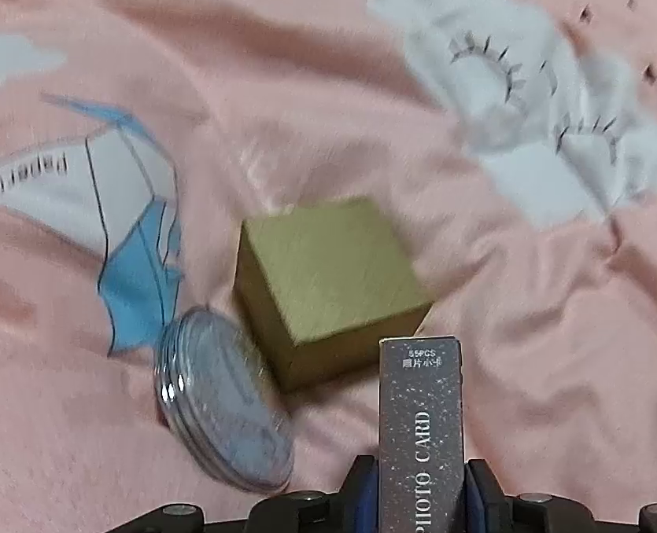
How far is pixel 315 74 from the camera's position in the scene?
1.030 ft

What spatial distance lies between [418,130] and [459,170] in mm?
30

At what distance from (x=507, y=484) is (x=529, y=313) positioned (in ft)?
0.261

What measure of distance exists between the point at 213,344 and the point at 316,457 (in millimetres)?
61

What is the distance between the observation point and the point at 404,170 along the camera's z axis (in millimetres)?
283

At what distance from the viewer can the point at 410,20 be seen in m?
0.326

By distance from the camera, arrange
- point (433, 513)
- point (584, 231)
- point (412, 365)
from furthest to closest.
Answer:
1. point (584, 231)
2. point (412, 365)
3. point (433, 513)

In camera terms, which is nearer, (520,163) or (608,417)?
(608,417)

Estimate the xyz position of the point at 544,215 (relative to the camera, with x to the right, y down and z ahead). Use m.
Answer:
(0.119, -0.030, 0.311)

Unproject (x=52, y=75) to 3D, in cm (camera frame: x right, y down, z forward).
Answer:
(-11.9, -8.3, 22.1)

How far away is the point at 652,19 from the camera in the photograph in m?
0.448

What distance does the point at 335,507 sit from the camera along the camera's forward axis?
10.7 centimetres

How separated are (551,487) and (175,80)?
0.258m

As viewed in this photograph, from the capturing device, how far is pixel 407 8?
1.097 ft

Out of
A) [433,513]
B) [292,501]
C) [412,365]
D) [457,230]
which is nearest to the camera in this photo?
[292,501]

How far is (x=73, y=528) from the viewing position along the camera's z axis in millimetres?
107

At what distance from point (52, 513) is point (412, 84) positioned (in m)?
0.273

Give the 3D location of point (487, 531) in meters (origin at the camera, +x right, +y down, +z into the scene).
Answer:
(0.028, 0.048, 0.095)

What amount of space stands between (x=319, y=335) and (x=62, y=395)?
9.6cm

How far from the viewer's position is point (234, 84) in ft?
1.028

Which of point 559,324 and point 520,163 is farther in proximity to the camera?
point 520,163

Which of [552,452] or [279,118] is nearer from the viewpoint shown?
[552,452]

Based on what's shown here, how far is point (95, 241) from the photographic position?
0.188m
